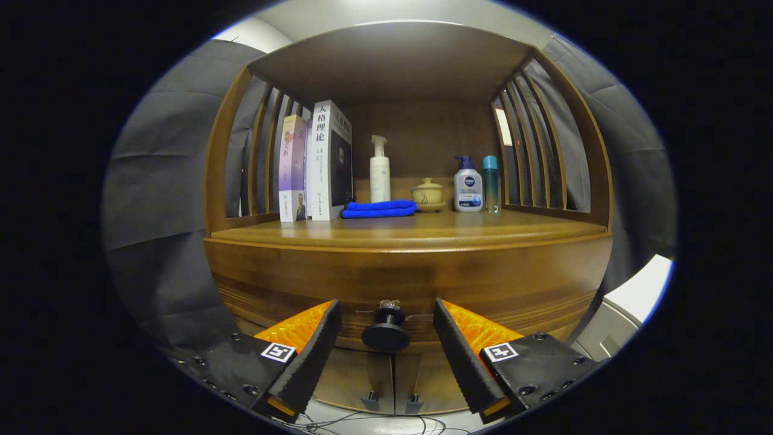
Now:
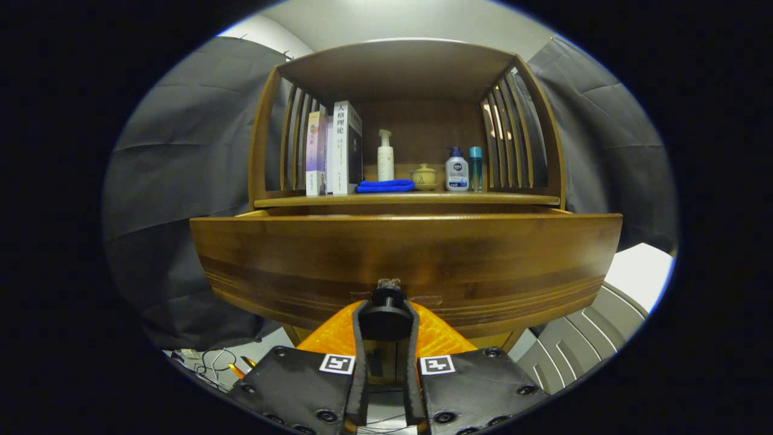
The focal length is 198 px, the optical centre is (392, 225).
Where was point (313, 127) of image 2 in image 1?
[287, 135]
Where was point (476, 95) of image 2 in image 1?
[486, 94]
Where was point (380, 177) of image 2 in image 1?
[373, 196]
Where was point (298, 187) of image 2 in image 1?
[272, 210]
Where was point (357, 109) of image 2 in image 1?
[345, 111]
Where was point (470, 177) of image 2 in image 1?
[484, 195]
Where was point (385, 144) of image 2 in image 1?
[379, 153]
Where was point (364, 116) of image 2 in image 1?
[354, 120]
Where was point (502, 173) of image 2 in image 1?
[522, 189]
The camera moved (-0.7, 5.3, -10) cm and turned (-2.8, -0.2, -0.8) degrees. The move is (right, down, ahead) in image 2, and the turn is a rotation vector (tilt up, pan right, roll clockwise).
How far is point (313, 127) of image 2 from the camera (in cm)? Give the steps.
Match in image 1: (287, 135)
Lens distortion: too large to triangulate
Estimated depth ≈ 39.3 cm
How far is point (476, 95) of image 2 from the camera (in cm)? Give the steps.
Match in image 1: (486, 94)
Lens distortion: too large to triangulate
Estimated depth ≈ 46.5 cm
